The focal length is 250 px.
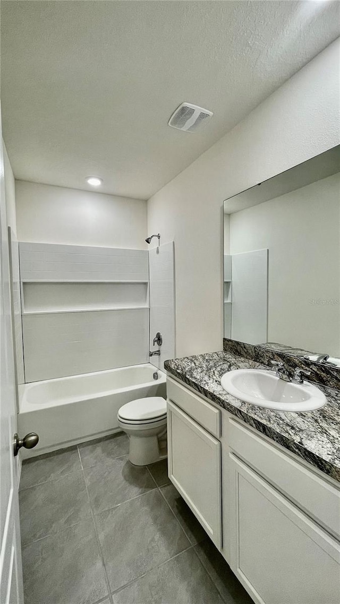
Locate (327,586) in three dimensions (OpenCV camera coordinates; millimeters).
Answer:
(446, 808, 706)

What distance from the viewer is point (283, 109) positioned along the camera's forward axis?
137 centimetres

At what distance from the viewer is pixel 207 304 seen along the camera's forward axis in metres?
2.06

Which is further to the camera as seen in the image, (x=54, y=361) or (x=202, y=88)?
(x=54, y=361)

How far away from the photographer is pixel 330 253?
120cm

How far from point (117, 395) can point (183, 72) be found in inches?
97.3

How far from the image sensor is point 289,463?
0.81 meters

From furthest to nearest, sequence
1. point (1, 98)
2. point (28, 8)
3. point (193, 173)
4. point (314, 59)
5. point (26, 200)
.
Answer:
point (26, 200), point (193, 173), point (1, 98), point (314, 59), point (28, 8)

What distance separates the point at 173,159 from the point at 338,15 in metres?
1.31

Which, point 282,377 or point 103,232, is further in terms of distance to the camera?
point 103,232

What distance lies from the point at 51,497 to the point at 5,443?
157 centimetres

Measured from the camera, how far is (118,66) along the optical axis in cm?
125

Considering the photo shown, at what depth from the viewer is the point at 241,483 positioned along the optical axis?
1.02 meters

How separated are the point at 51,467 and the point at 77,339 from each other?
122 centimetres

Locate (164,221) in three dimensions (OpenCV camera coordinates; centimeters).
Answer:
(-6, -89, 275)

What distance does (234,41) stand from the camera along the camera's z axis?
1.13 meters

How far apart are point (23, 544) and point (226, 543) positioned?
112 cm

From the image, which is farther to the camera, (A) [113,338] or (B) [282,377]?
(A) [113,338]

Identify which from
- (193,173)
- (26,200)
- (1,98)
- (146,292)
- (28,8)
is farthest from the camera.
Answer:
(146,292)

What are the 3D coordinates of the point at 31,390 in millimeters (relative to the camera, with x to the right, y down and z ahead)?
(-1376, 880, 2477)

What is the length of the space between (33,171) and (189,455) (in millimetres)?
2695

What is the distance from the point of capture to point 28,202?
2598mm

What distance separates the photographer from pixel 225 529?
1.14 m
